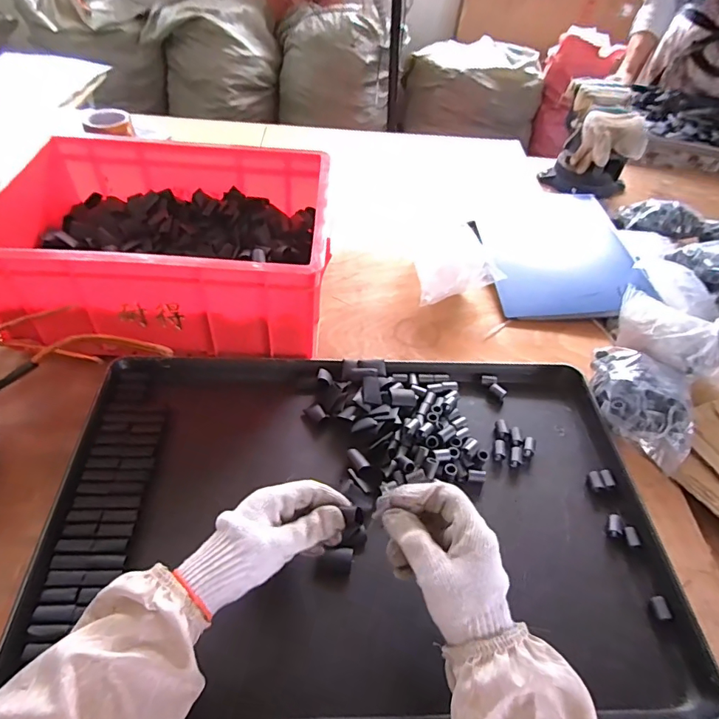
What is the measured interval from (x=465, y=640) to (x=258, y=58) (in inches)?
91.45

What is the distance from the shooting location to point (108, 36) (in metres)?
1.99

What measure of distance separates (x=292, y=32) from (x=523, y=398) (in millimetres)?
2109

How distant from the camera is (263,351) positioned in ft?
1.93

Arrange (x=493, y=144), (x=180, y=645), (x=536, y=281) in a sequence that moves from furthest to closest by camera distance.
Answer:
(x=493, y=144)
(x=536, y=281)
(x=180, y=645)

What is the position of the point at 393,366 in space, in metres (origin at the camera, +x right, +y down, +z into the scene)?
(0.042, 0.016, 0.596)

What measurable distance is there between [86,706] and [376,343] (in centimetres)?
49.6

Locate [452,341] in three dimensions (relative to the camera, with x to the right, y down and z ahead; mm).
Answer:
(129, -17, 668)

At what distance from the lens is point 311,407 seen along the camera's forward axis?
55.9 centimetres

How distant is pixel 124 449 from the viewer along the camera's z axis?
1.582 ft

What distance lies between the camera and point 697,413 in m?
0.59

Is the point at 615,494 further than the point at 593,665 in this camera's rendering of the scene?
Yes

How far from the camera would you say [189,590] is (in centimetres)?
32.4

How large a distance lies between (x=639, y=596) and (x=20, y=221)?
0.82m

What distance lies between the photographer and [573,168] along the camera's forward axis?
1.02m

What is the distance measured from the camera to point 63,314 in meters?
0.54

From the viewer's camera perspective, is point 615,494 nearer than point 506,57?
Yes

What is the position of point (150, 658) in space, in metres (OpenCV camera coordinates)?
(-0.146, 0.210, 0.295)

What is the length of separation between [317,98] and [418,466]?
2013 mm

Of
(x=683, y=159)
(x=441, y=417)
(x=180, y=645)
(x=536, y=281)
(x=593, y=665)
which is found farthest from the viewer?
(x=683, y=159)

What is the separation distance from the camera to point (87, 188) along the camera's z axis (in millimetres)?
711

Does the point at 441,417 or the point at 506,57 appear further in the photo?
the point at 506,57

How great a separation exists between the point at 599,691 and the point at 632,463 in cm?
25.4
